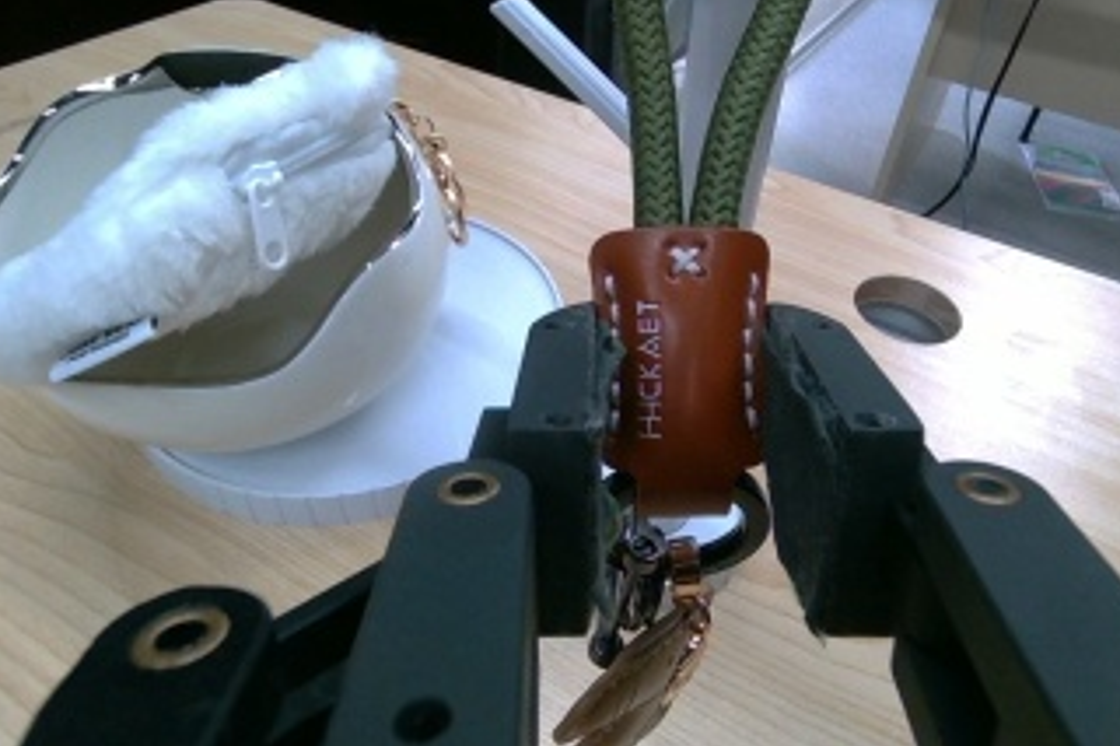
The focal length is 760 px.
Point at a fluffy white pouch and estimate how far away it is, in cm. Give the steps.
Location: (180, 208)
Opposite edges: (136, 146), (239, 300)
Apparent size = √((239 − 136)² + (300 − 146)²) = 185 px
Actual size ≈ 4.0 cm
Distance = focal length × actual size ÷ apparent size = 760 × 4.0 ÷ 185 = 16.4 cm
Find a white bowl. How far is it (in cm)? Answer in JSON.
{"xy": [215, 383], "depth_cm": 20.2}
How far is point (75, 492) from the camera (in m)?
0.26
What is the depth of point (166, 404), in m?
0.20
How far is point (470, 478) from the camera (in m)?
0.07
